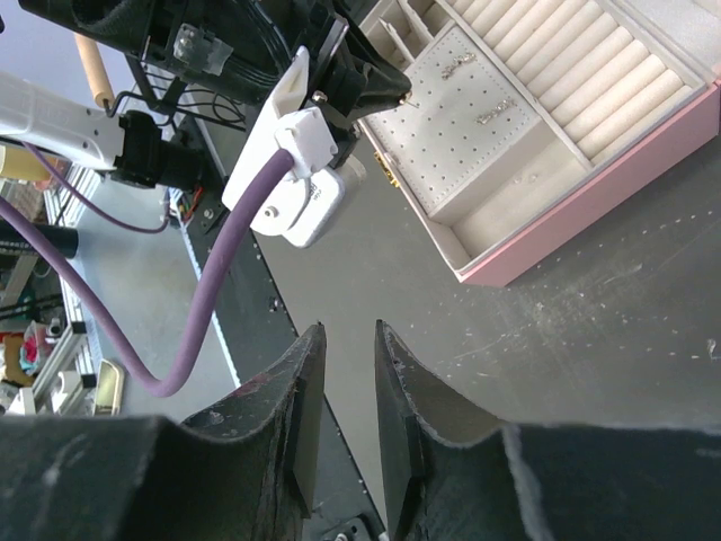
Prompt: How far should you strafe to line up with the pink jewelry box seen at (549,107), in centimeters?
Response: Right 12 centimeters.

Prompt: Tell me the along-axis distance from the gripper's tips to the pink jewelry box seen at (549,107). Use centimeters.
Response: 18 centimeters.

